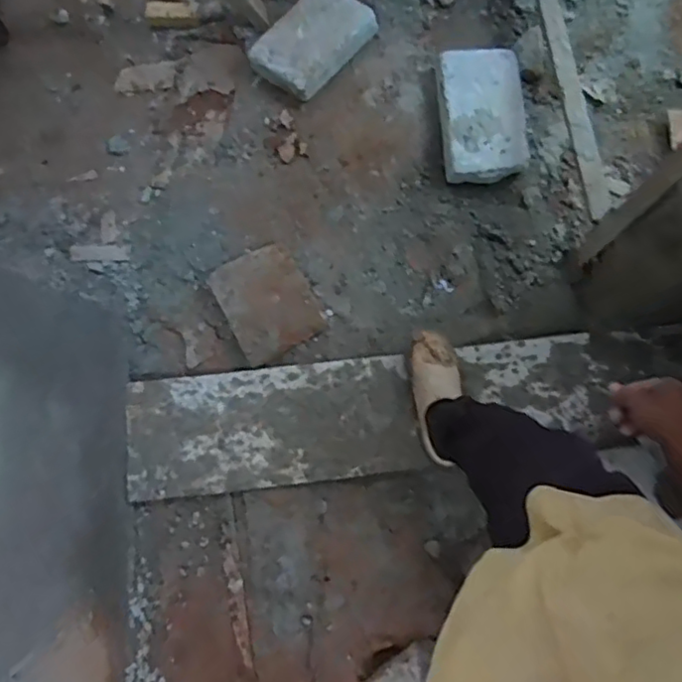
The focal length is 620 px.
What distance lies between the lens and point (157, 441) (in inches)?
55.03

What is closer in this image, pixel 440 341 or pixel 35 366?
pixel 35 366

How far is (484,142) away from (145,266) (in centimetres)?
85.8

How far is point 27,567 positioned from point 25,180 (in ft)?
3.23

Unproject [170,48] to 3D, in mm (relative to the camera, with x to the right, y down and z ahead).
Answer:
(-448, -774, 1536)

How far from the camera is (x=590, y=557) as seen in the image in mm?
497

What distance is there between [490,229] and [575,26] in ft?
1.98

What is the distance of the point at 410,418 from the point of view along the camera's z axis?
1405 mm

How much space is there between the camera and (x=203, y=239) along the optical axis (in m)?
1.48

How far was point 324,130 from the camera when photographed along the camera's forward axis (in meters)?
1.50

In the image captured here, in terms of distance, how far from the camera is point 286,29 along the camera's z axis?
4.823ft

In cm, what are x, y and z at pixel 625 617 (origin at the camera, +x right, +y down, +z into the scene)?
(19.5, 18.3, 45.3)

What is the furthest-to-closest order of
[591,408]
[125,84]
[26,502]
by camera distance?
1. [125,84]
2. [591,408]
3. [26,502]

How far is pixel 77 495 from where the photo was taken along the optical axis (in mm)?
1182

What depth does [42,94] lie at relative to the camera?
5.133 ft

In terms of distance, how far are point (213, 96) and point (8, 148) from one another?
54.9cm

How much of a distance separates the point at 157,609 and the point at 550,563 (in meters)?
1.10

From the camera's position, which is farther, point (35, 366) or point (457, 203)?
point (457, 203)

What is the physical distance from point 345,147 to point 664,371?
877 mm

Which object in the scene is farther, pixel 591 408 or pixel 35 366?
pixel 591 408

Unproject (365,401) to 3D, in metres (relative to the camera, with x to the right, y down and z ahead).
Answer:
(0.058, 0.121, 1.410)

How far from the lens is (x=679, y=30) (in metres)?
1.47

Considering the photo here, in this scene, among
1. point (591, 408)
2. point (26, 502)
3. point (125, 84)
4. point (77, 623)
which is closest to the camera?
point (26, 502)
